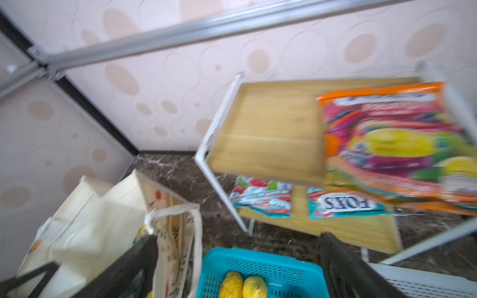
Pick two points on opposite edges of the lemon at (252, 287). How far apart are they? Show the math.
True size ≈ 5.3 cm
Edges: (243, 287), (266, 287)
Apparent size = 266 - 243 = 23 px
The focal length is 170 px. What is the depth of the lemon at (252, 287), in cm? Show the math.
Depth = focal length · true size / apparent size = 170 · 5.3 / 23 = 39.2 cm
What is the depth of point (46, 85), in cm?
54.3
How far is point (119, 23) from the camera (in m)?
0.411
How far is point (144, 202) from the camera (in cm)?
30.1
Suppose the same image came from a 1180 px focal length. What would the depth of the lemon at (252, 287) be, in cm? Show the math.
Depth = focal length · true size / apparent size = 1180 · 5.3 / 23 = 271.9 cm
